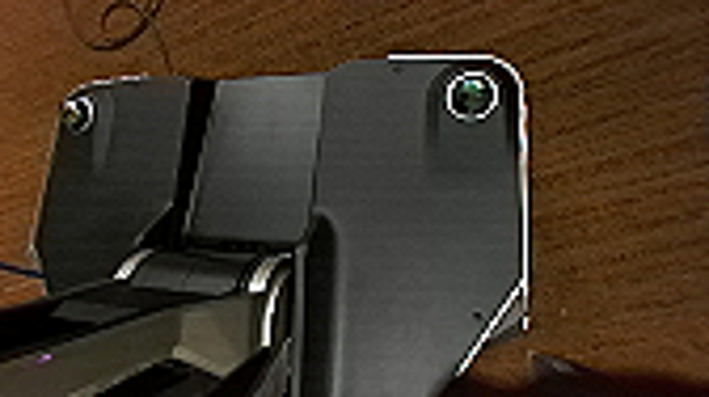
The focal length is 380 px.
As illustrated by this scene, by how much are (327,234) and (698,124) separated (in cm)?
58.0

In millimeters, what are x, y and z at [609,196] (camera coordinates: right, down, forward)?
(400, -3, 593)

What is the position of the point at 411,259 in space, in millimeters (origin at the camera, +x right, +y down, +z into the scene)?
(60, 64, 397)

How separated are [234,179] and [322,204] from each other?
0.473 feet

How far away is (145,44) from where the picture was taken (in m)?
0.838

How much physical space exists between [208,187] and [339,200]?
0.195 m

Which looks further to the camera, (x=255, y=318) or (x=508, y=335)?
(x=508, y=335)

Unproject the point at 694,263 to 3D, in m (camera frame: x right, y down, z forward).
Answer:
(0.500, 0.096, 0.556)

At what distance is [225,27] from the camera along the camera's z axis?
780mm

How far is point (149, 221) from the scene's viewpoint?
48.7 centimetres

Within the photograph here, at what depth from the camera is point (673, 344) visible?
568mm

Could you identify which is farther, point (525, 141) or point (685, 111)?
point (685, 111)

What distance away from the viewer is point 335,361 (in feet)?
1.239

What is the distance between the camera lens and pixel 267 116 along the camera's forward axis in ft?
1.614

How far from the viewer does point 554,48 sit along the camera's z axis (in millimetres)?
623

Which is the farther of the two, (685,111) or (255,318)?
(685,111)

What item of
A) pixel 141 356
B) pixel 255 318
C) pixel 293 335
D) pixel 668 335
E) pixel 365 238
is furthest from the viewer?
pixel 668 335

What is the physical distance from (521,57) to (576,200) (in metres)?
0.253

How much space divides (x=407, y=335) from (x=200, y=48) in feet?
2.368

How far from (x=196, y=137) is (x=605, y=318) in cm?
66.4

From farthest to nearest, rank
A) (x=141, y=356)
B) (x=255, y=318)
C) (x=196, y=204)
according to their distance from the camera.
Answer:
(x=196, y=204) > (x=255, y=318) > (x=141, y=356)

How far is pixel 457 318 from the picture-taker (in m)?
0.382

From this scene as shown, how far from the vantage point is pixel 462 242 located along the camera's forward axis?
1.278 ft
